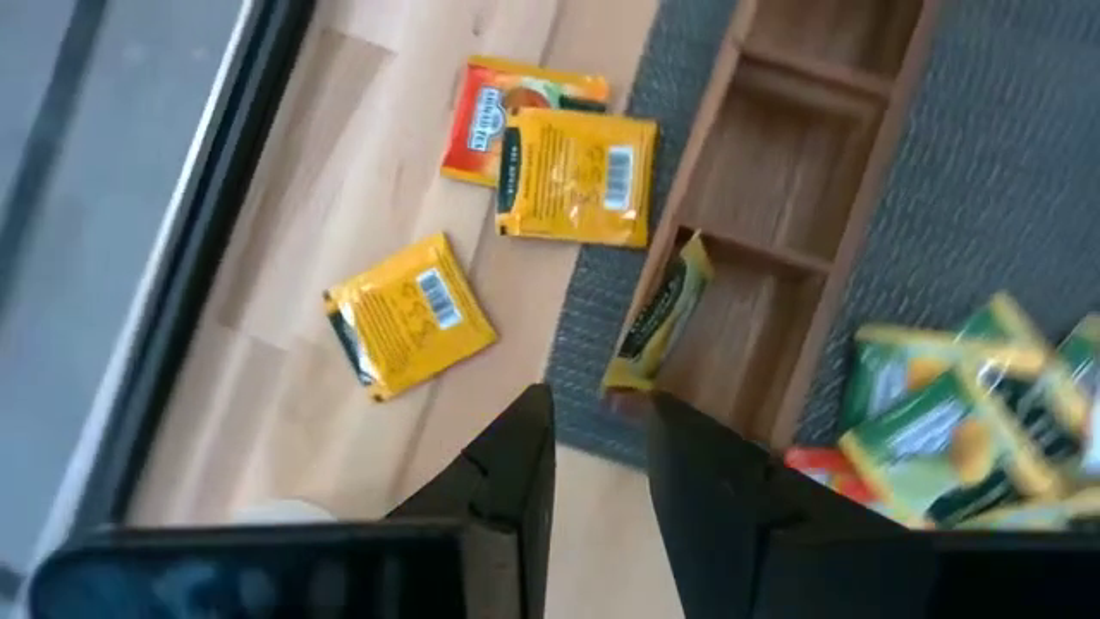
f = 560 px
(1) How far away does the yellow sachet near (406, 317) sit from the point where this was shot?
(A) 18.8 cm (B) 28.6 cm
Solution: (B)
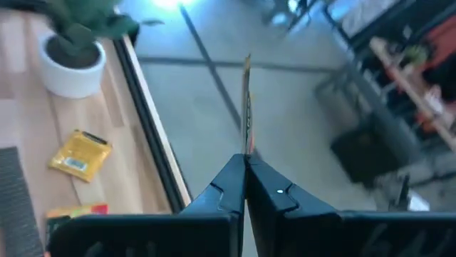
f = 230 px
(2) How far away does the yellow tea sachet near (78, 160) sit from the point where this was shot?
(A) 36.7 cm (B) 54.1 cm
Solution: (A)
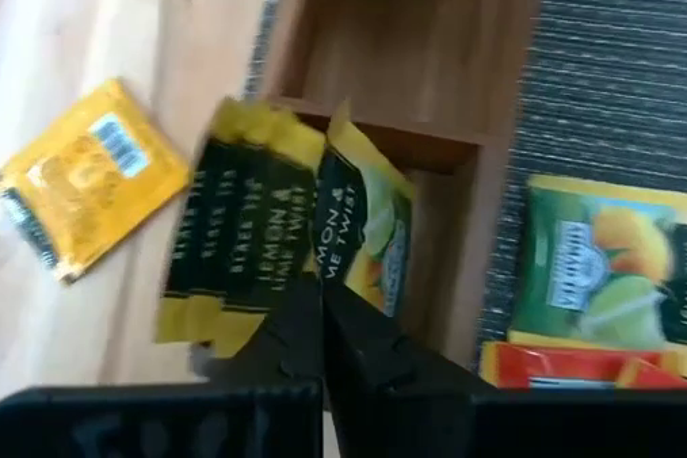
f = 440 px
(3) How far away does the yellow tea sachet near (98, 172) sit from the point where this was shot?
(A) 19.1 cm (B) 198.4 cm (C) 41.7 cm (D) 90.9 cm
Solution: (A)
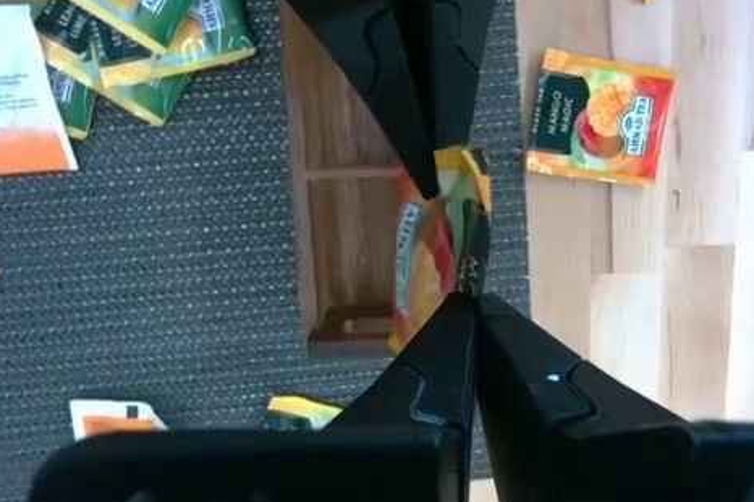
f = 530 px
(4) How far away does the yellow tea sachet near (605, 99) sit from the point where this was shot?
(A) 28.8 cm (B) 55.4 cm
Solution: (A)
